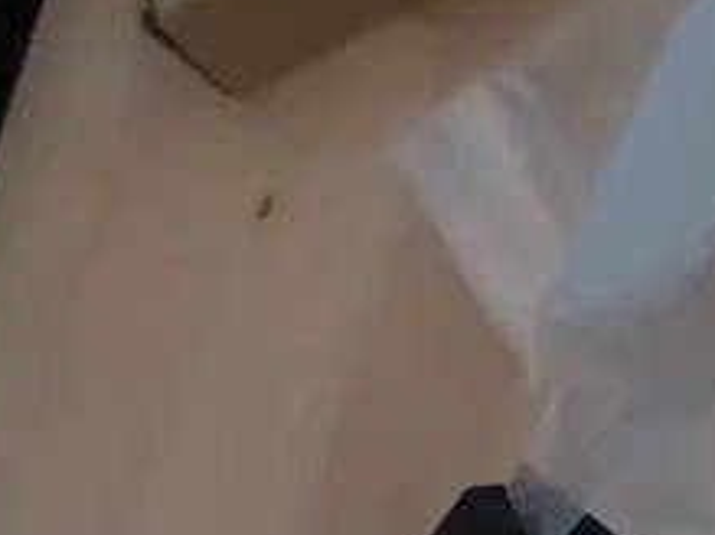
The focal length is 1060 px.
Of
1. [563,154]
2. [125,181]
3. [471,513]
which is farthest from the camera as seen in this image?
[125,181]

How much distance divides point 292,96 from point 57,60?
7.6 cm

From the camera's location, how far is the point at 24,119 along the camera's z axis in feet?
1.041

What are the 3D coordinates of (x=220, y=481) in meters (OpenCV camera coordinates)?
(-0.035, 0.055, 0.271)

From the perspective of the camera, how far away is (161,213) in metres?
0.296

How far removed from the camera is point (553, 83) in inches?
10.57

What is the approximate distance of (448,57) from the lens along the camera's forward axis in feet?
0.922

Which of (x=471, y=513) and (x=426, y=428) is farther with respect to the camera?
(x=426, y=428)

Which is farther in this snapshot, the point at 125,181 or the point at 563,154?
the point at 125,181

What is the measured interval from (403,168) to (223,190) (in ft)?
0.166

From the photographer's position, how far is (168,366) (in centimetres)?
28.4

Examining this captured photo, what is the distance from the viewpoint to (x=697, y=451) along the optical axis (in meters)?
0.236

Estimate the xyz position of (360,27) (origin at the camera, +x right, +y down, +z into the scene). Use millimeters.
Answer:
(1, -62, 282)

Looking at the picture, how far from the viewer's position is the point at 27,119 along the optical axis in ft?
1.040

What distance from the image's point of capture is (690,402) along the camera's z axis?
0.238m

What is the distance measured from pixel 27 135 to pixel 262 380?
0.346ft

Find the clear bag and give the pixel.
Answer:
(563, 445)

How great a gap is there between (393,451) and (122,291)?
0.089 metres
